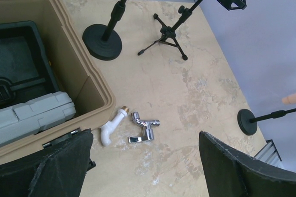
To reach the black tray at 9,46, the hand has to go left.
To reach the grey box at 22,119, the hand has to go left.
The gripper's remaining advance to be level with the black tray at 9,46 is 22 cm.
